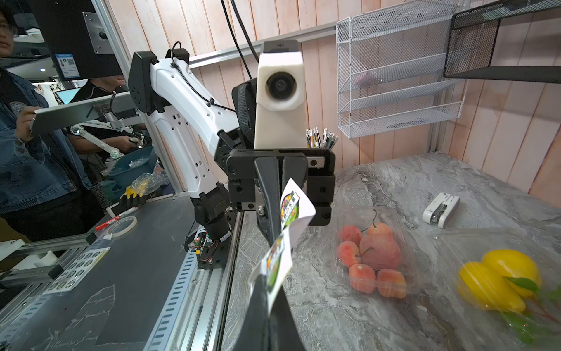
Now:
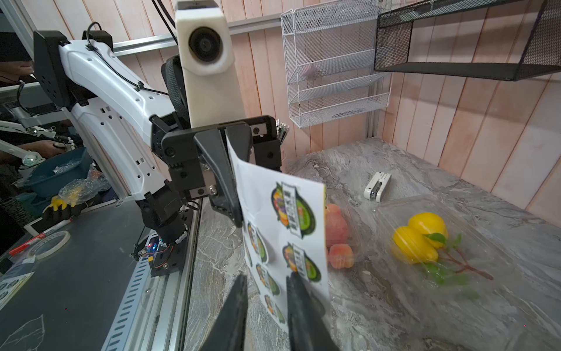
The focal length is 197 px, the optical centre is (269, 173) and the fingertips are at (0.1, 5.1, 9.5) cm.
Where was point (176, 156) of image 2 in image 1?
[236, 173]
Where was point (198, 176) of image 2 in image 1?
[251, 193]
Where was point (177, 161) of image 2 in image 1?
[236, 177]
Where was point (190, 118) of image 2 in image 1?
[255, 142]
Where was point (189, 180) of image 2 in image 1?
[243, 195]
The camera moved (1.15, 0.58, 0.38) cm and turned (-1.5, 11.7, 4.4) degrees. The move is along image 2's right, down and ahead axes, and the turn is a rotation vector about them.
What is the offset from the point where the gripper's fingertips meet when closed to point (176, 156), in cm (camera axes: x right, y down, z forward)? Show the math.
Match in image 1: (236, 173)
Lens distortion: small
Corrected for the turn = (236, 173) rotated by (1.5, -11.7, -4.4) degrees = (192, 172)
Shift in x = 192 − 176 = 16 px
Pixels from centre = 192 − 269 = -77 px
Depth = (focal length × move right − pixels from centre × move ahead) / shift = (197 × 1.15 − (-77) × 0.38) / 16 = (226.55 − (-29.26)) / 16 = 255.81 / 16 = 16.0 cm
Right of the camera = (x − centre x) × depth / focal length = (176 − 269) × 16.0 / 197 = -7.6 cm
Down from the camera = (y − centre y) × depth / focal length = (156 − 173) × 16.0 / 197 = -1.4 cm
From the fingertips = (right, down, depth) − fingertips = (-7.6, -1.4, 16.0) − (0.1, 5.1, 9.5) = (-7.7, -6.5, 6.5) cm
Is that point where the fingertips would close? no
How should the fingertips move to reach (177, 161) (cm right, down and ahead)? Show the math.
Match in image 1: (236, 177)
Lens distortion: small
Corrected for the turn = (236, 177) rotated by (1.5, -11.7, -4.4) degrees = (193, 176)
Shift in x = 193 − 177 = 16 px
Pixels from centre = 193 − 269 = -76 px
Depth = (focal length × move right − pixels from centre × move ahead) / shift = (197 × 1.15 − (-76) × 0.38) / 16 = (226.55 − (-28.88)) / 16 = 255.43 / 16 = 16.0 cm
Right of the camera = (x − centre x) × depth / focal length = (177 − 269) × 16.0 / 197 = -7.5 cm
Down from the camera = (y − centre y) × depth / focal length = (161 − 173) × 16.0 / 197 = -1.0 cm
From the fingertips = (right, down, depth) − fingertips = (-7.5, -1.0, 16.0) − (0.1, 5.1, 9.5) = (-7.6, -6.1, 6.5) cm
Is that point where the fingertips would close? no
